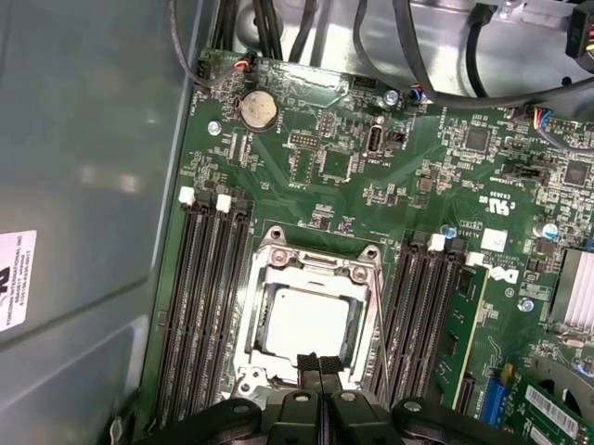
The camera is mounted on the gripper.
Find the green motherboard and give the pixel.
(x=325, y=167)
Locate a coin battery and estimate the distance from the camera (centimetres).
(x=257, y=108), 20.2 cm
